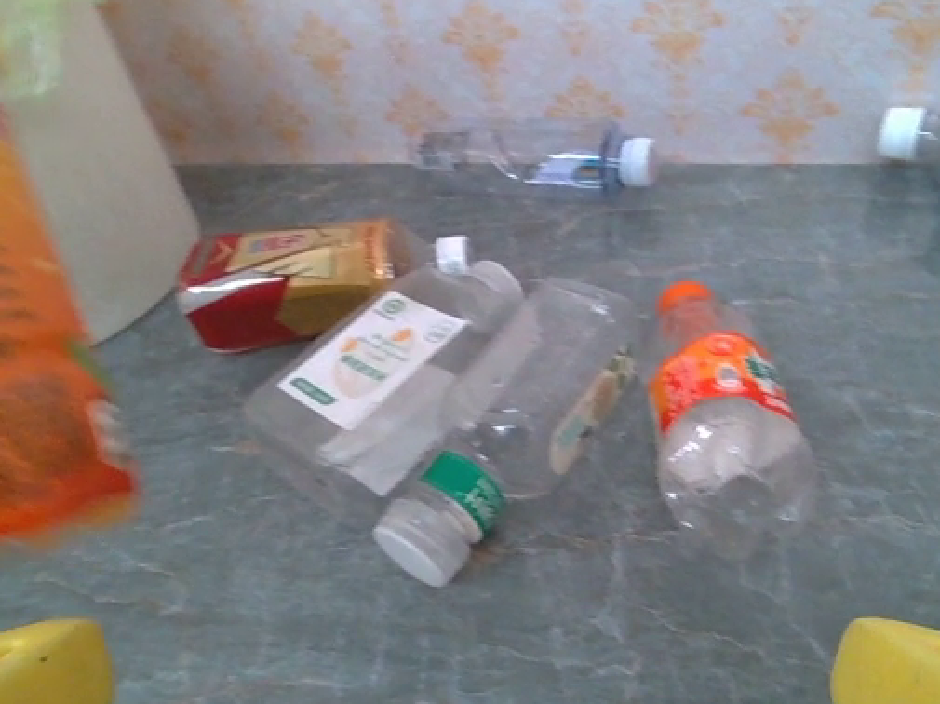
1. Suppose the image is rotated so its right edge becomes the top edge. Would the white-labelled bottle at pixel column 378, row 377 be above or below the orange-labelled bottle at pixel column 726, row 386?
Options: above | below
below
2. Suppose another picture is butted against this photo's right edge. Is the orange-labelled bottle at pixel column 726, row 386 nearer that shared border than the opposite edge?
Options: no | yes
yes
